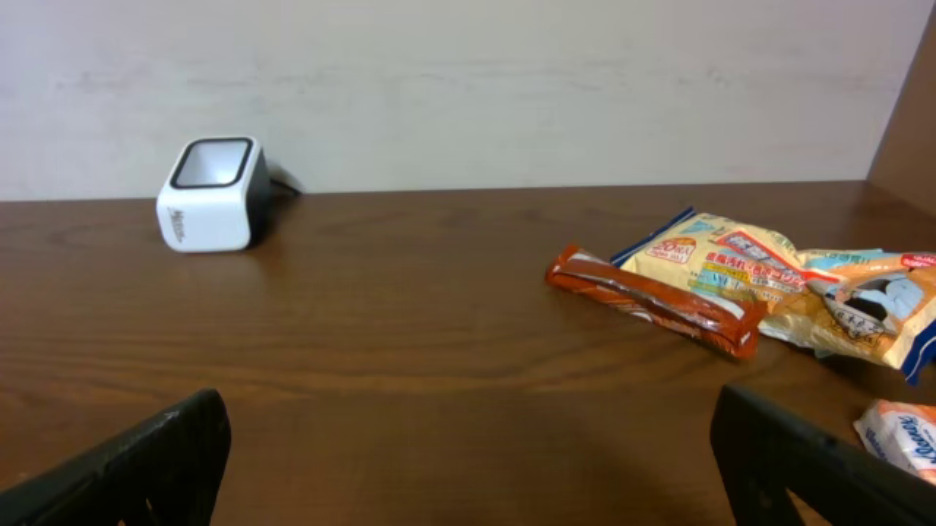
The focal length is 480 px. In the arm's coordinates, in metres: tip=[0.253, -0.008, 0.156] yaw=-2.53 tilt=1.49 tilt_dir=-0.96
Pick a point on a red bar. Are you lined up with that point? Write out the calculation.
Red bar: pixel (654, 304)
Where the gripper would land if lowered vertically: below the image
Offset right in the image: about 0.139 m
Offset up in the image: about 0.233 m
Image right, in the arm's axes = (cos(yaw), sin(yaw)) = (cos(-2.53), sin(-2.53)) = (-0.819, -0.574)
Image up, in the arm's axes = (-sin(yaw), cos(yaw)) = (0.574, -0.819)
Move = offset right * image right + offset up * image up = 0.139 * (-0.819, -0.574) + 0.233 * (0.574, -0.819) = (0.020, -0.271) m
Target = tip + move = (0.253, -0.008) + (0.020, -0.271) = (0.273, -0.279) m
Length of the move = sqrt(0.020^2 + (-0.271)^2) = 0.272 m
Lined up (within 0.02 m)? 0.272 >= 0.02, so no
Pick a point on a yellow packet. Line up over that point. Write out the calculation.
Yellow packet: pixel (726, 256)
Where the gripper would land if lowered vertically: below the image
Offset right in the image: about 0.201 m
Offset up in the image: about 0.260 m
Image right, in the arm's axes = (cos(yaw), sin(yaw)) = (cos(-2.53), sin(-2.53)) = (-0.819, -0.574)
Image up, in the arm's axes = (-sin(yaw), cos(yaw)) = (0.574, -0.819)
Move = offset right * image right + offset up * image up = 0.201 * (-0.819, -0.574) + 0.260 * (0.574, -0.819) = (-0.015, -0.328) m
Target = tip + move = (0.253, -0.008) + (-0.015, -0.328) = (0.238, -0.336) m
Length of the move = sqrt((-0.015)^2 + (-0.328)^2) = 0.328 m
Lined up before moving (within 0.02 m)? 0.328 >= 0.02, so no
